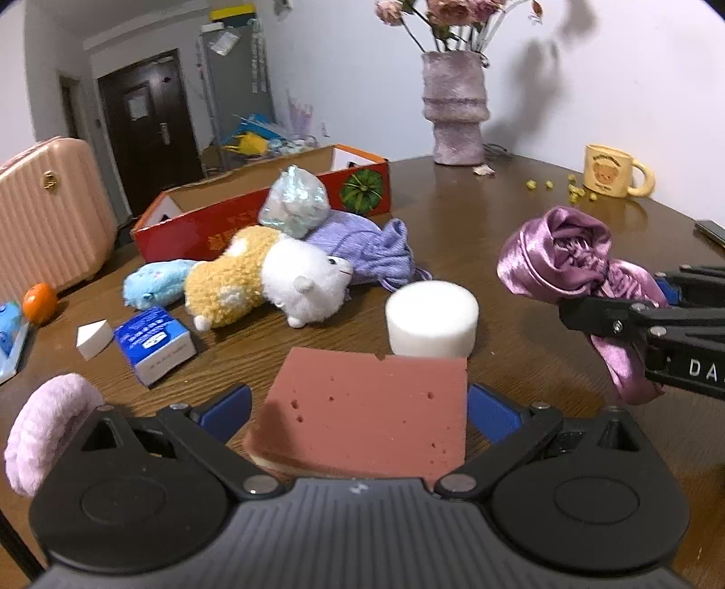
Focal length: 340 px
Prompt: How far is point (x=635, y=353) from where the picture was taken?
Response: 11.9 cm

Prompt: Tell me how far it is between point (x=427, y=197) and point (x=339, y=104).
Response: 133.6 cm

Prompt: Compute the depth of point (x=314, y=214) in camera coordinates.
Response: 29.8 cm

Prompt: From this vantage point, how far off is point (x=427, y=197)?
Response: 47.8 cm

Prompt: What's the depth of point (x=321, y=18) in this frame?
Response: 126.4 cm

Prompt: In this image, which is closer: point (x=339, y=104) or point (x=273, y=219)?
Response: point (x=273, y=219)

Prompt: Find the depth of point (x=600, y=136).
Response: 49.5 cm

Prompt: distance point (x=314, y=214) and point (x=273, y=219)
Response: 3.7 cm

